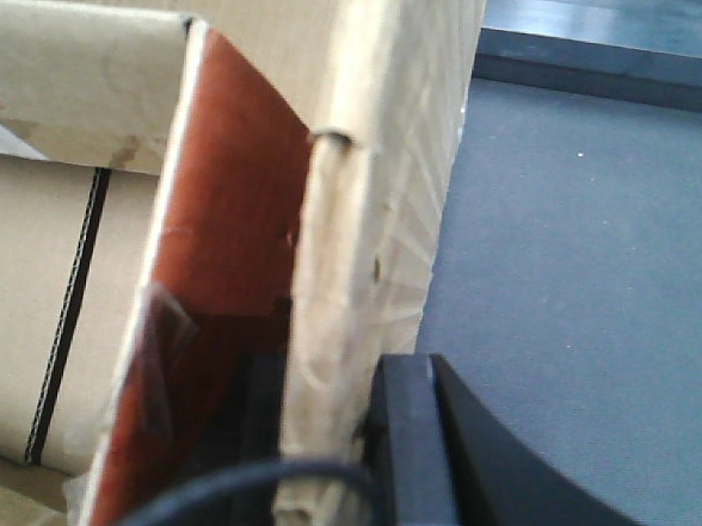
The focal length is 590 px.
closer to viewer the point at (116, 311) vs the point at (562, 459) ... the point at (116, 311)
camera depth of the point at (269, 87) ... 13.0 centimeters
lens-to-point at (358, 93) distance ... 8.1 centimeters
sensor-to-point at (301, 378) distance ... 8.0 centimeters
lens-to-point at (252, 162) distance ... 12.6 centimeters
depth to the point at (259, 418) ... 8.8 centimeters
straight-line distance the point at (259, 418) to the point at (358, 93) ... 4.9 centimeters
